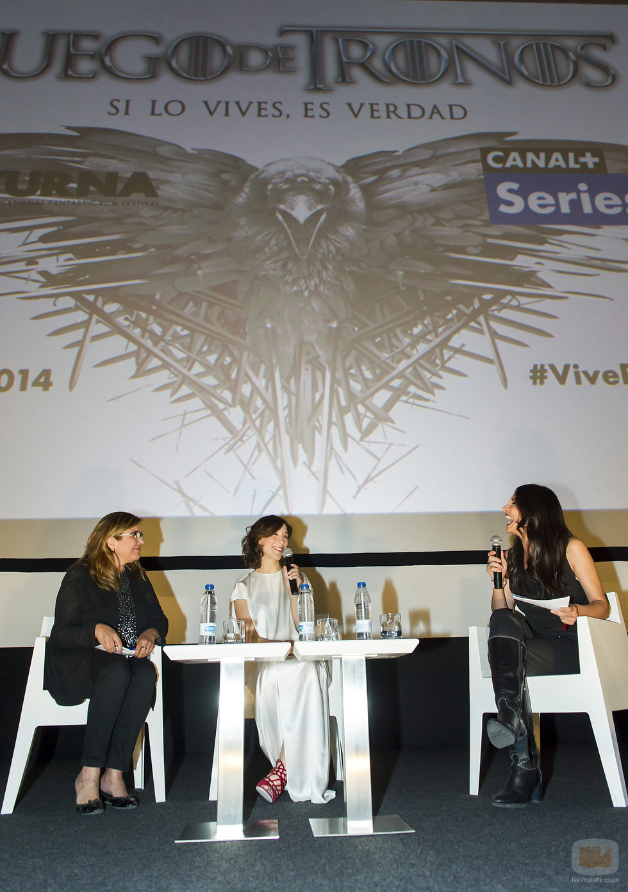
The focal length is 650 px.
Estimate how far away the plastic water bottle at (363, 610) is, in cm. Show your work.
Endpoints: (361, 582), (364, 639)
Real size: about 18.6 cm
Size in pixels = sqrt((364 - 361)^2 + (639 - 582)^2) = 57 px
Distance from the camera = focal length * real size / size in pixels = 650 * 18.6 / 57 = 212.1 cm
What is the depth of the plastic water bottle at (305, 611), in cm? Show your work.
Endpoints: (305, 583), (307, 640)
Real size: about 18.9 cm
Size in pixels = sqrt((307 - 305)^2 + (640 - 583)^2) = 57 px
Distance from the camera = focal length * real size / size in pixels = 650 * 18.9 / 57 = 215.5 cm
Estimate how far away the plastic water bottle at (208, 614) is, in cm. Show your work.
Endpoints: (208, 584), (206, 644)
Real size: about 19.8 cm
Size in pixels = sqrt((208 - 206)^2 + (644 - 584)^2) = 60 px
Distance from the camera = focal length * real size / size in pixels = 650 * 19.8 / 60 = 214.5 cm
